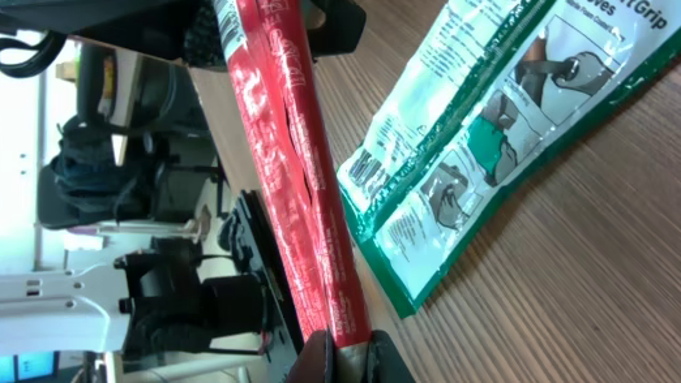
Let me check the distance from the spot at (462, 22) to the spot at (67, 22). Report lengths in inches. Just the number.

8.7

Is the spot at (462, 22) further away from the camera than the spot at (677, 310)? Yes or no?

yes

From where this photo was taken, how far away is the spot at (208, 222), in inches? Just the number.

109.2

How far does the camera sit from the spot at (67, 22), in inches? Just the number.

5.0

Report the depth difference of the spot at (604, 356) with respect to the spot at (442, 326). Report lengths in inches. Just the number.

-3.4

